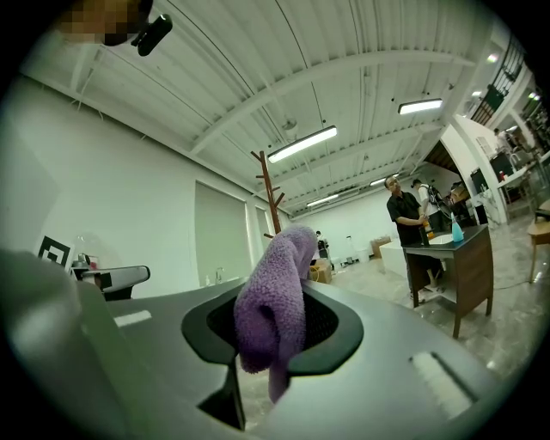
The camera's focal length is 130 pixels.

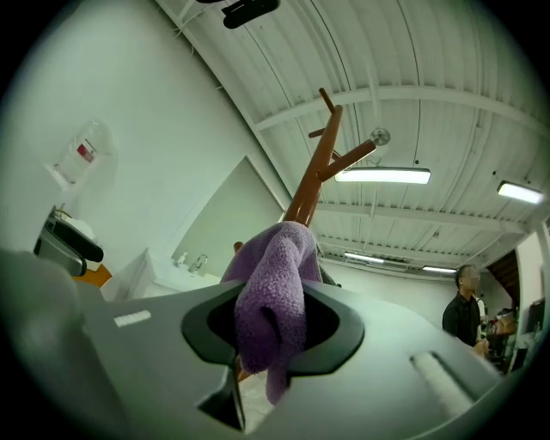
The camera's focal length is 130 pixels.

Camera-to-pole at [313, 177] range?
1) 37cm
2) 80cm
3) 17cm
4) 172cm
3) 17cm
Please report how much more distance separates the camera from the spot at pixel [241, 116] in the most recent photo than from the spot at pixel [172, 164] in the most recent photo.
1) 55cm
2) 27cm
1) 55cm
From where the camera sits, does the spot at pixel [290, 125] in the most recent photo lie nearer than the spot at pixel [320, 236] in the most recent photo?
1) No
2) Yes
2) Yes
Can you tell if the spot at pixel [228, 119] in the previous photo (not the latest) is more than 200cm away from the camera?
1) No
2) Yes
1) No
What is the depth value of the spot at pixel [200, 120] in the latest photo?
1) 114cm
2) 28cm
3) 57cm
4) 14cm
1) 114cm
